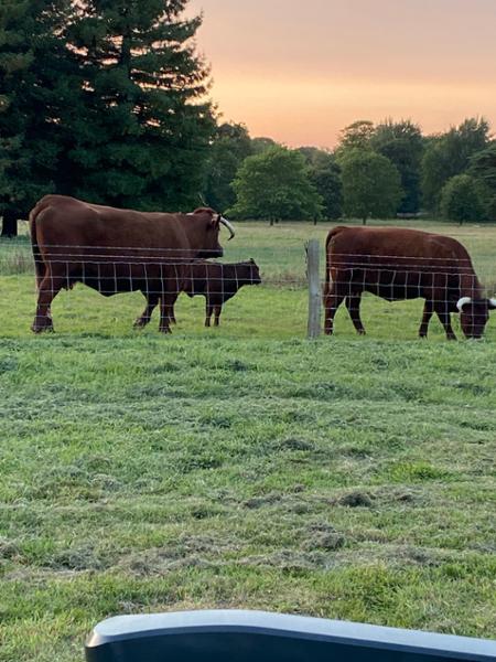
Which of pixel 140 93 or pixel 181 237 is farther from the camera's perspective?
pixel 140 93

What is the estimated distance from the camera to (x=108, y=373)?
712cm

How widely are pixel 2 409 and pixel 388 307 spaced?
10519 millimetres

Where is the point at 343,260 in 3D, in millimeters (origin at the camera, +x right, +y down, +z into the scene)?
(1474, -1082, 12141)

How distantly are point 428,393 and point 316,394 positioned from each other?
1028mm

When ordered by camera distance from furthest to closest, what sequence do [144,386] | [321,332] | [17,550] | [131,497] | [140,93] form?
[140,93] → [321,332] → [144,386] → [131,497] → [17,550]

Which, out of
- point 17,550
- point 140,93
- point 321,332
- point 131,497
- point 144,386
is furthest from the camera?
point 140,93

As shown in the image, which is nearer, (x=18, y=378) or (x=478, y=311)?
(x=18, y=378)

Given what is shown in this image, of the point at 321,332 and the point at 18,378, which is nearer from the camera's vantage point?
the point at 18,378

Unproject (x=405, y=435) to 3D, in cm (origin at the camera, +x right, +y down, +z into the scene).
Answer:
(112, 74, 559)

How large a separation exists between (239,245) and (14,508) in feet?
103

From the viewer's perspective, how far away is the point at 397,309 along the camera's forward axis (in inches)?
598

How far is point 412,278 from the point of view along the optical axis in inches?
478

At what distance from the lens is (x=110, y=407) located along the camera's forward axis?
20.2ft

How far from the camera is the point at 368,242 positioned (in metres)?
12.1

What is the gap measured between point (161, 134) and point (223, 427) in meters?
29.4

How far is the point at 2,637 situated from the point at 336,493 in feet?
6.76

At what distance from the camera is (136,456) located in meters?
4.95

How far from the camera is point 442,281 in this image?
478 inches

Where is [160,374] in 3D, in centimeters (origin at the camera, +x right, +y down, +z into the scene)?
(-80, 40, 714)

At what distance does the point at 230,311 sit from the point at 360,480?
9272mm

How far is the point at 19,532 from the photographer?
3729 mm

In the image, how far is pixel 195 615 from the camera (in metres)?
0.94
